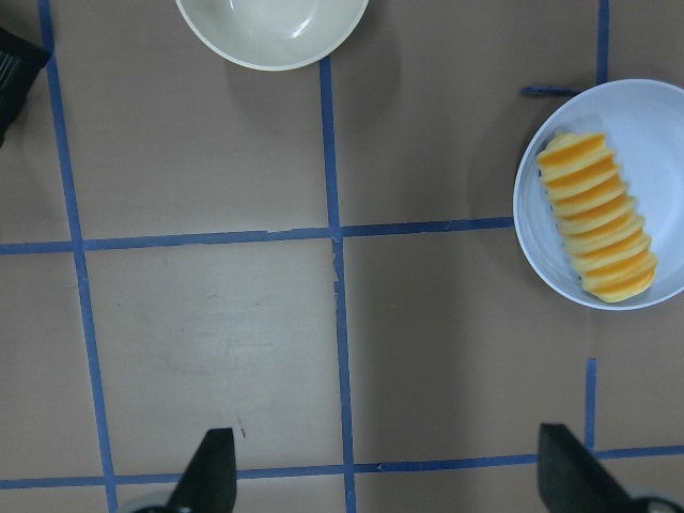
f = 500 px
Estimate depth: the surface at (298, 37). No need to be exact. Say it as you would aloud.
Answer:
forty-two centimetres
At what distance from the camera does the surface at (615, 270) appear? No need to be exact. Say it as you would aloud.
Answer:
forty-two centimetres
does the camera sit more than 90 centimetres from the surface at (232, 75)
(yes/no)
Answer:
no
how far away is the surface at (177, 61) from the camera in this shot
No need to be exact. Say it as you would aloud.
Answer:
forty-four centimetres
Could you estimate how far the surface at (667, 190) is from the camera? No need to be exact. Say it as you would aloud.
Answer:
forty-five centimetres
